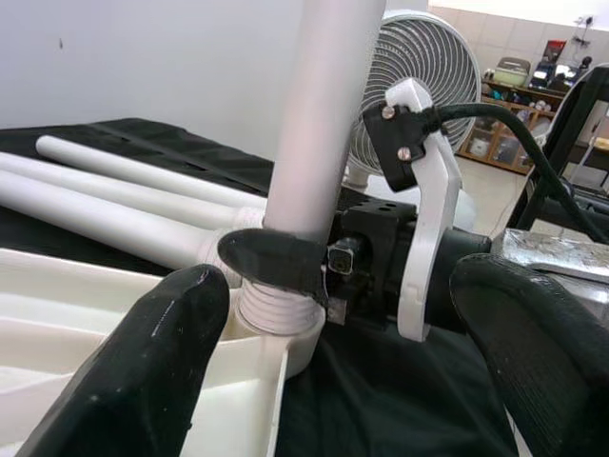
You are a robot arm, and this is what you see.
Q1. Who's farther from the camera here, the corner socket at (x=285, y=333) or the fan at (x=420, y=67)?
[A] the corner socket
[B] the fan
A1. B

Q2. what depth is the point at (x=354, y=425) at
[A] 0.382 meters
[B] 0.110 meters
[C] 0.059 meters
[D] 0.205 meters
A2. D

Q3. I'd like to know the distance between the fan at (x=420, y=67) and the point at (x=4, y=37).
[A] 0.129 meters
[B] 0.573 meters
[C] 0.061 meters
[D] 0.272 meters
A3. B

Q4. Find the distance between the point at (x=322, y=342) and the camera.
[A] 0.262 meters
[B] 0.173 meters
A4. A

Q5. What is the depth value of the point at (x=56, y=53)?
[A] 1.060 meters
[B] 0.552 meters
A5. B

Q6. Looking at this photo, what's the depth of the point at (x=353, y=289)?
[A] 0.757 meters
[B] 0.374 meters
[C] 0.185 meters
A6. C

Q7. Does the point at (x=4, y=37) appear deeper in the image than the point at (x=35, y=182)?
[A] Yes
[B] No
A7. A

